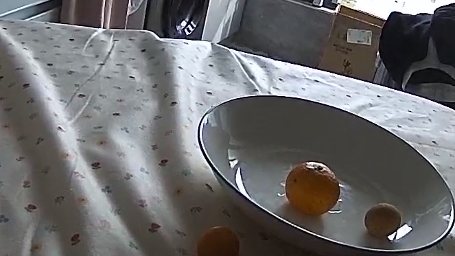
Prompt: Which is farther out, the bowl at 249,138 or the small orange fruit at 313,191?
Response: the bowl

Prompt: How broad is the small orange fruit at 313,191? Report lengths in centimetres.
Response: 3.9 centimetres

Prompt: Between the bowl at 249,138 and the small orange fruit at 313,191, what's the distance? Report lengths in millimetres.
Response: 86 millimetres

